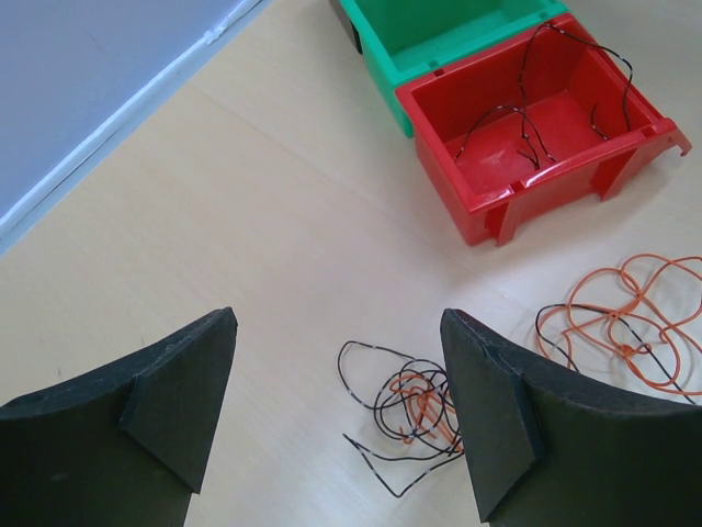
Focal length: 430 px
The along-axis distance from the fingertips to the red plastic bin at pixel column 586, row 92 works out to 25 cm.
The left/right displacement of the red plastic bin at pixel column 586, row 92 relative to the tool tip is 19 cm right.
